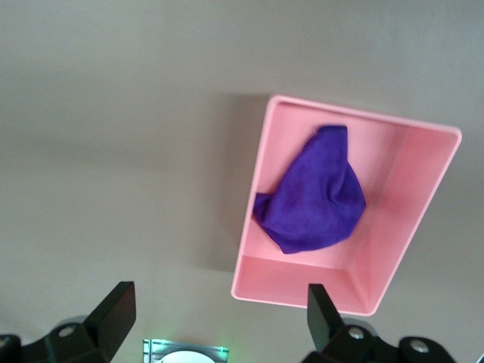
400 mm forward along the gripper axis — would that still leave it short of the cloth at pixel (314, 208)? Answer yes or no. No
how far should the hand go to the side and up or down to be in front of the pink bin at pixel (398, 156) Right 263 mm, then up 65 mm
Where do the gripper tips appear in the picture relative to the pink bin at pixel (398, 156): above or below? Below
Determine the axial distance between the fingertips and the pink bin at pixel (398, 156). Roughly 312 mm
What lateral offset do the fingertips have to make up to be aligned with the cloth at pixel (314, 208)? Right 134 mm
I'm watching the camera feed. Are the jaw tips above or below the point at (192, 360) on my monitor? Above
